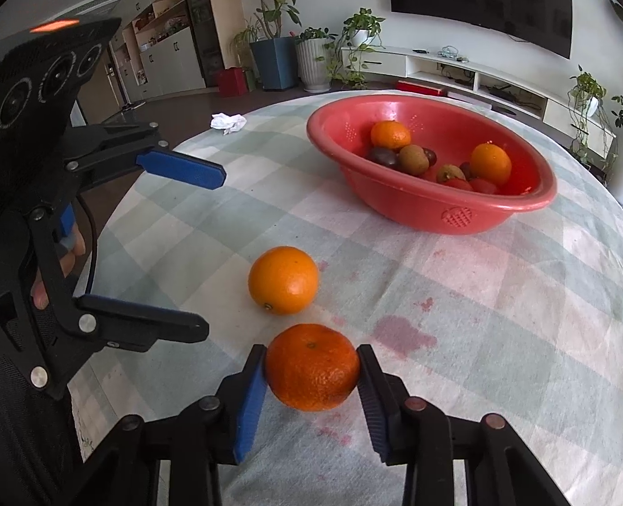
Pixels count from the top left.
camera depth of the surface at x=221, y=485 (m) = 0.085
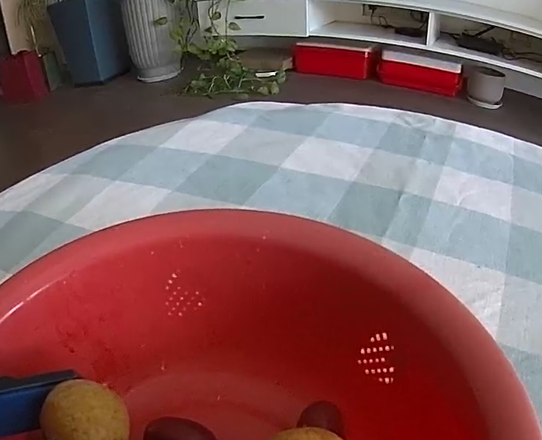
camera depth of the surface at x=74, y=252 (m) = 0.162
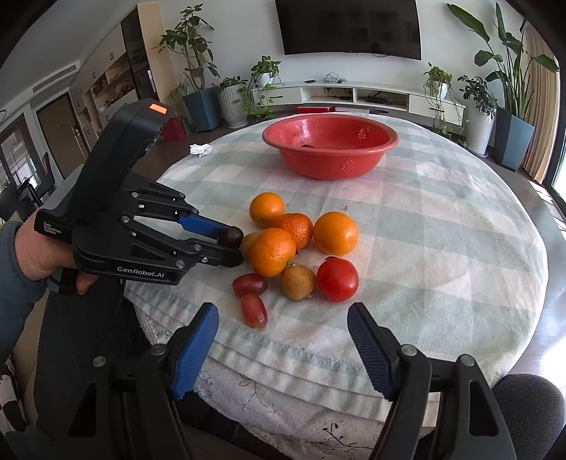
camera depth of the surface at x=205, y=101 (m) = 2.145
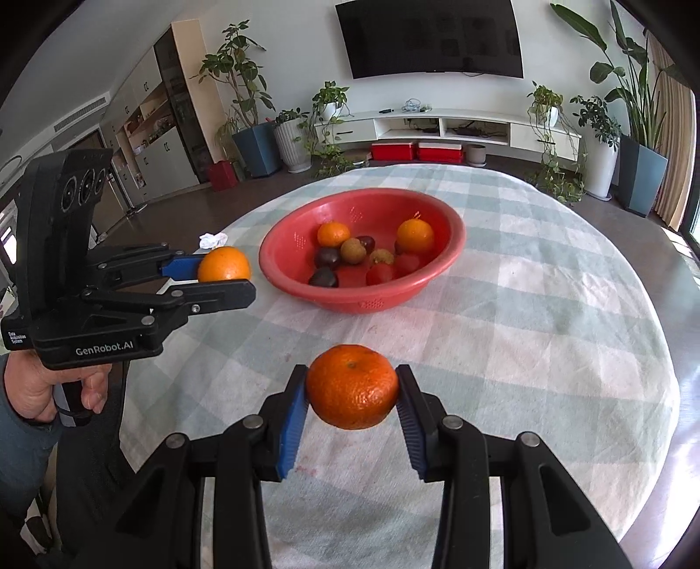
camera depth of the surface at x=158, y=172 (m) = 2.996
